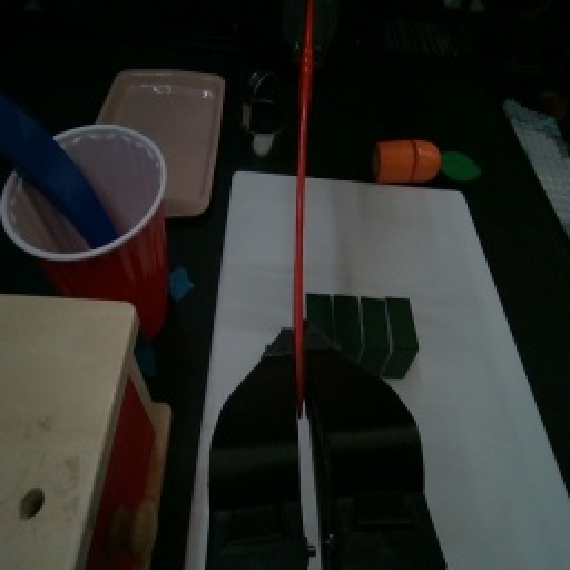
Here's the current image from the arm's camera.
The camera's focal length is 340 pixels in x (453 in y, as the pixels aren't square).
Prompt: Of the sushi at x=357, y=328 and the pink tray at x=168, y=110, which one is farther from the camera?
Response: pink tray

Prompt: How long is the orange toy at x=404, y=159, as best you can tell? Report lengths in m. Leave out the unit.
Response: 0.072

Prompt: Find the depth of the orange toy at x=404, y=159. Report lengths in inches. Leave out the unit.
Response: 14.4

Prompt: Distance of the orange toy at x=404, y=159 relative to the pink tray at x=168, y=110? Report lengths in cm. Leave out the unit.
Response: 27.9

